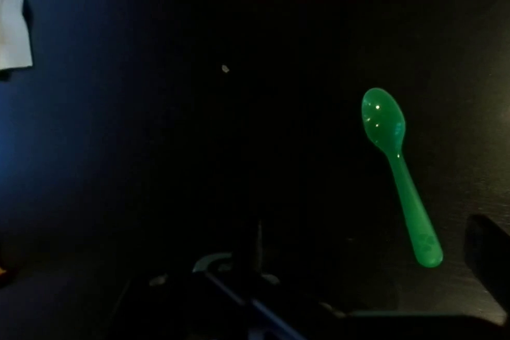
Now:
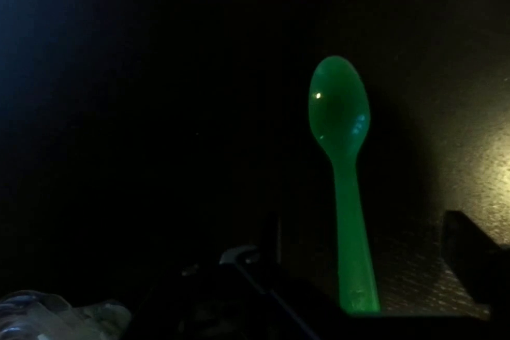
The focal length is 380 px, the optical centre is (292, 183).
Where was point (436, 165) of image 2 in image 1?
[456, 139]
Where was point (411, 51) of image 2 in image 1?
[423, 70]
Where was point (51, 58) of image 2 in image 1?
[190, 128]
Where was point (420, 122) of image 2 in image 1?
[439, 114]
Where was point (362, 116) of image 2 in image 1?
[399, 123]
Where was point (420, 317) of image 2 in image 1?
on the gripper
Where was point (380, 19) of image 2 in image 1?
[398, 54]
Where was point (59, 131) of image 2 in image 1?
[205, 172]
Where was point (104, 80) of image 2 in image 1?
[227, 134]
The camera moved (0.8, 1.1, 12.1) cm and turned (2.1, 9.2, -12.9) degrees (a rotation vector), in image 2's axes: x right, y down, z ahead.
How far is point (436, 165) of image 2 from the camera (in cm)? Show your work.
Match in image 1: (456, 139)
Lens distortion: small
Without the rotation = (456, 139) rotated by (-2.1, -9.2, 12.9) degrees = (392, 184)
Shift in x = 392 - 436 = -44 px
Pixels from centre = 392 - 292 = 100 px
Depth = (focal length * move right - pixels from centre * move ahead) / shift = (380 * 0.8 - 100 * 12.1) / (-44) = (304 - 1210) / (-44) = -906 / (-44) = 20.6 cm
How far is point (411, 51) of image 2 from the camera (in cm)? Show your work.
Match in image 1: (423, 70)
Lens distortion: small
Without the rotation = (423, 70) rotated by (-2.1, -9.2, 12.9) degrees = (376, 113)
Shift in y = 113 - 51 = 62 px
Pixels from centre = 113 - 183 = -70 px
Depth = (focal length * move down - pixels from centre * move ahead) / shift = (380 * 1.1 - (-70) * 12.1) / 62 = (418 - (-847)) / 62 = 1265 / 62 = 20.4 cm
